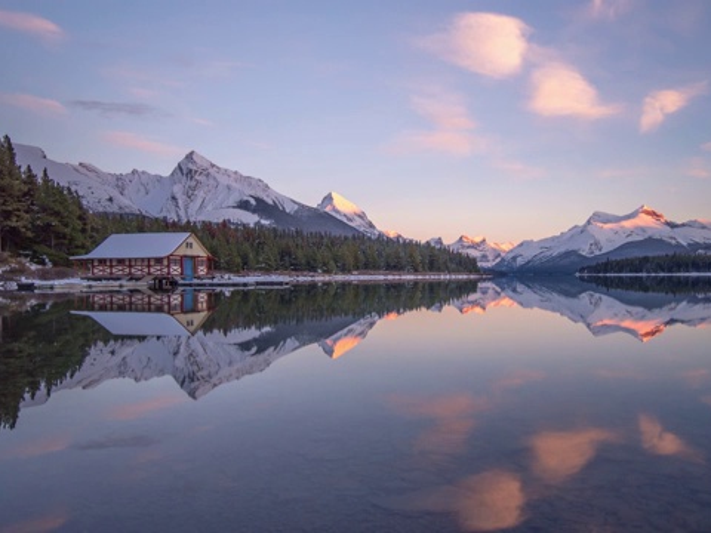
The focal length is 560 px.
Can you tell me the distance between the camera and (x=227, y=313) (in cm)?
3836

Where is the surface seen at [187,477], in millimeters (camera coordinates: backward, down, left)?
(-8918, 3335, 2649)

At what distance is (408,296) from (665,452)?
53.7 metres

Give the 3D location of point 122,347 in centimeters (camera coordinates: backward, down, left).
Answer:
(-2278, 325, 936)

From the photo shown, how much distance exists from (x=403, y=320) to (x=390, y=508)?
27950 mm

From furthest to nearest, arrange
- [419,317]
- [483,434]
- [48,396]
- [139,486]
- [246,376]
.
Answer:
[419,317]
[246,376]
[48,396]
[483,434]
[139,486]

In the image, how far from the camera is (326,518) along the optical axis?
23.8 ft

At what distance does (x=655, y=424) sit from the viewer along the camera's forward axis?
11.4m

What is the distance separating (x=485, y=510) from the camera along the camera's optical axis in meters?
7.45

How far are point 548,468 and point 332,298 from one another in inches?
1918

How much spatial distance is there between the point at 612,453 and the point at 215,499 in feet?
21.7

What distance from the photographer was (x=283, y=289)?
7723cm

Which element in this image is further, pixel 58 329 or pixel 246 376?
pixel 58 329

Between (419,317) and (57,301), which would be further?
(57,301)

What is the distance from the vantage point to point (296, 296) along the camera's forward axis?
194 ft

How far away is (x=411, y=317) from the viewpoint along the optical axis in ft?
123

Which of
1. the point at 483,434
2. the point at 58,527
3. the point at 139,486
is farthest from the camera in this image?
the point at 483,434

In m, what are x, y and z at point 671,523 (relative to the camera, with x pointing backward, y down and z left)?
(-6.96, 3.26, -4.01)

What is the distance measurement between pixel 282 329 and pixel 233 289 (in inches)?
1897

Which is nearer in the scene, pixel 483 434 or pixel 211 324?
pixel 483 434

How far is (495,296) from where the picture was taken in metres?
71.1

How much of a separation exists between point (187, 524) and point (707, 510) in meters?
6.84

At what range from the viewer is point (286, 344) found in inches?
963
